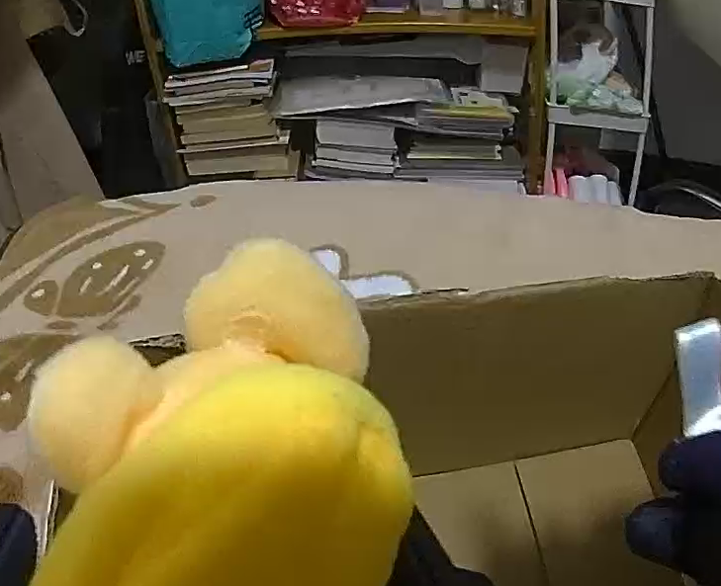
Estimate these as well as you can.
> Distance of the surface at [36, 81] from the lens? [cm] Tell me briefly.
Its depth is about 90.2 cm.
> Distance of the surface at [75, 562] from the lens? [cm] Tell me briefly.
Its depth is about 6.2 cm.
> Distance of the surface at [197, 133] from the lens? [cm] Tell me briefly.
Its depth is about 106.4 cm.
